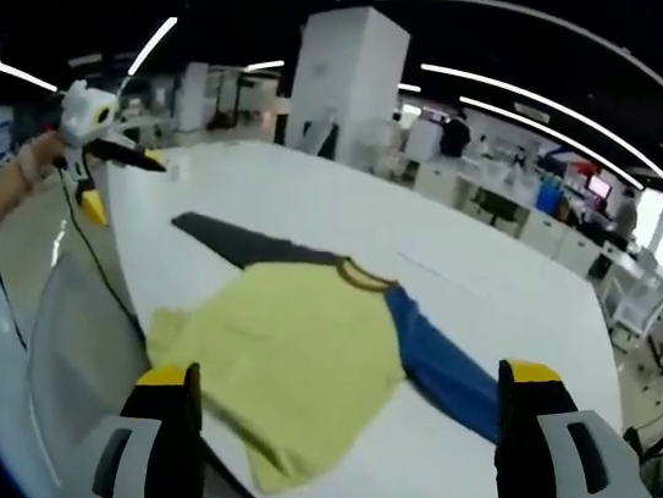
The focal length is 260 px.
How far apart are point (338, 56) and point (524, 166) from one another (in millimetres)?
5078

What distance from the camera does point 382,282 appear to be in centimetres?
51.7

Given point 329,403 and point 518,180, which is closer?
point 329,403

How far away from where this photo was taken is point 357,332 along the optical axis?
0.390 m

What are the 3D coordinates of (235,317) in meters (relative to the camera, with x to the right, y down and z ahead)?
(-0.150, 0.106, 0.372)

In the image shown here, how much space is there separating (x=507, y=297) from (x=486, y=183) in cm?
195.0

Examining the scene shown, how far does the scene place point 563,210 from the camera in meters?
1.604

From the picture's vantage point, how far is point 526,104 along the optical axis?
3916 millimetres

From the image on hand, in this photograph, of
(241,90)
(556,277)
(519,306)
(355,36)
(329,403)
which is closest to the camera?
(329,403)

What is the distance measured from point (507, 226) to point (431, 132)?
1.576m

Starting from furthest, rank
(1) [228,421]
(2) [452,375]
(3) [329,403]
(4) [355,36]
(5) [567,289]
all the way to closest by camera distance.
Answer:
1. (4) [355,36]
2. (5) [567,289]
3. (2) [452,375]
4. (3) [329,403]
5. (1) [228,421]

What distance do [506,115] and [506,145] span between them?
2.595ft

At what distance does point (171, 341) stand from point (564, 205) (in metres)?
2.687

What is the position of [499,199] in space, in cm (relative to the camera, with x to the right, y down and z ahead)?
(212.3, -64.0, 274.4)

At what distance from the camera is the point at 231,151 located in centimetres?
139.5

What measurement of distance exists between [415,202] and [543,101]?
493.5 centimetres

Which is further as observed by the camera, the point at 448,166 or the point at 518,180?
the point at 448,166

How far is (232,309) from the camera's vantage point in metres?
0.386

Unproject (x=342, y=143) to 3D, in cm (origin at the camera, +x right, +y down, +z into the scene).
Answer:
(11.6, -123.9, 286.1)

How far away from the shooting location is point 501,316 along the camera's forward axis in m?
0.466

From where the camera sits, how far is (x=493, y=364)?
1.148 ft

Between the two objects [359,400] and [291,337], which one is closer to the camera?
[359,400]

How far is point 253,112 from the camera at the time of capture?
5679 mm
